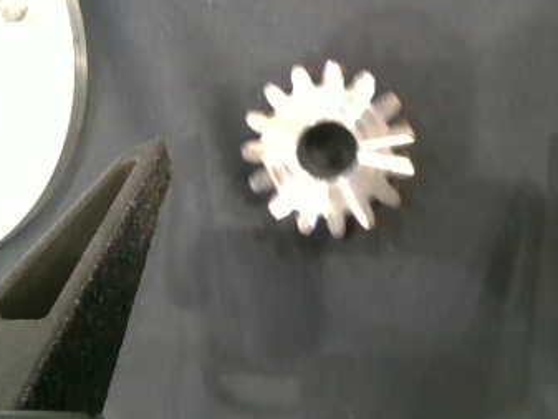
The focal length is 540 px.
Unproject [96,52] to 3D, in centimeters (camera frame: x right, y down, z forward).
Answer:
(-5.3, -4.7, 16.1)

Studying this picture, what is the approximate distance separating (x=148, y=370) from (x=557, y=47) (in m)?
0.160

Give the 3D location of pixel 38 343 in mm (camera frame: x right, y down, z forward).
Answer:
(-33, 18, 78)

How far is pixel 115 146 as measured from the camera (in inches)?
6.60

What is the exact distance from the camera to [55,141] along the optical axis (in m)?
0.163

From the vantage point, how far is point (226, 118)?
0.522 ft

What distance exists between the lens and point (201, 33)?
0.154 meters

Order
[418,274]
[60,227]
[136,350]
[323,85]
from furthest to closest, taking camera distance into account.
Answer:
[136,350] > [418,274] > [323,85] > [60,227]

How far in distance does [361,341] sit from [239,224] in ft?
0.174

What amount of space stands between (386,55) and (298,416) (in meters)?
0.117

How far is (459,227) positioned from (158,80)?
0.324ft

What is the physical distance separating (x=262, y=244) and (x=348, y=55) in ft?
0.204

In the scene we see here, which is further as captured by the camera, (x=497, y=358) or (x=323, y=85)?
(x=497, y=358)

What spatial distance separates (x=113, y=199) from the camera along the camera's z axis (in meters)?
0.108

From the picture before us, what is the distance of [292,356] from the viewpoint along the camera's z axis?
174 millimetres

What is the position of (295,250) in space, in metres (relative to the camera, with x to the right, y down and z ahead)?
(0.005, 0.013, 0.166)

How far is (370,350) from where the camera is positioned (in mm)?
169

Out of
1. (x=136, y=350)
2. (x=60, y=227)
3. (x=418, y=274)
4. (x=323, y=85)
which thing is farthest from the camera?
(x=136, y=350)

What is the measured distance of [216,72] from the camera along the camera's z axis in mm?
156

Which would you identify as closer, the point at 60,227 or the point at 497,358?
the point at 60,227

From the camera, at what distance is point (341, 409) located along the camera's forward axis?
0.175 meters
